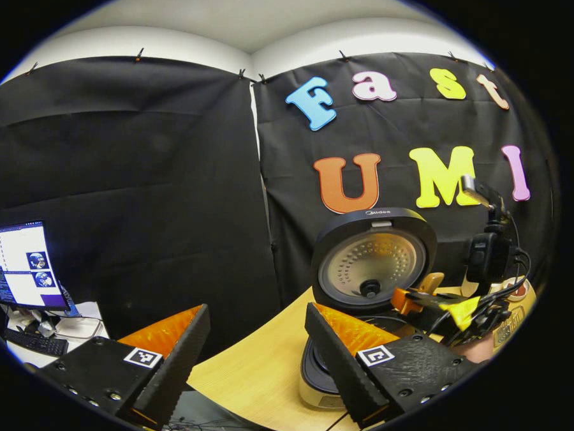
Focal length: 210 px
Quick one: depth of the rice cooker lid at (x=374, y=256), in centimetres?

31 cm

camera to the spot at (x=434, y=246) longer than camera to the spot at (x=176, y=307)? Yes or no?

No

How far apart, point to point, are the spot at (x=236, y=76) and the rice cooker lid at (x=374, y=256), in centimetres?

125 cm

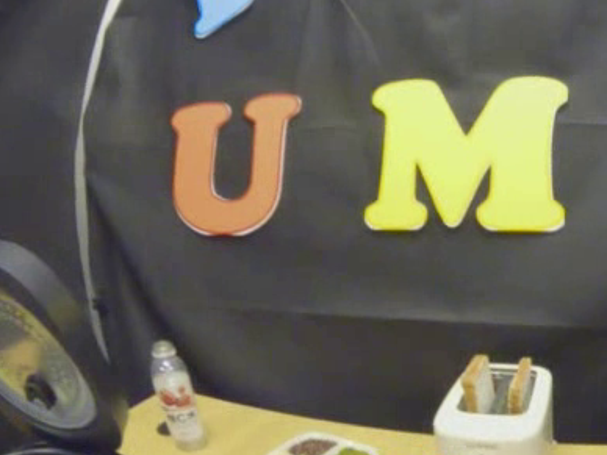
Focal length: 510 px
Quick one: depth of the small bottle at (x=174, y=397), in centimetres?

78 cm

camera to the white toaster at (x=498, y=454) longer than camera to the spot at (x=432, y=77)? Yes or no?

No

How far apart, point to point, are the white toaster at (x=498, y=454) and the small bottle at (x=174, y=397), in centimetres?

54 cm

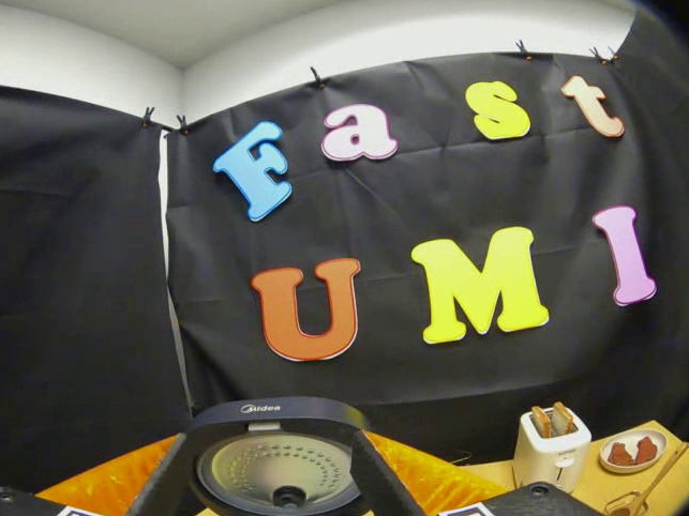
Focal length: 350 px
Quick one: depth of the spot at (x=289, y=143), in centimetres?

104 cm

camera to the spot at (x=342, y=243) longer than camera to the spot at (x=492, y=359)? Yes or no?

Yes

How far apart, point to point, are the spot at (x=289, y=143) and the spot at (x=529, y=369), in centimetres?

100 cm

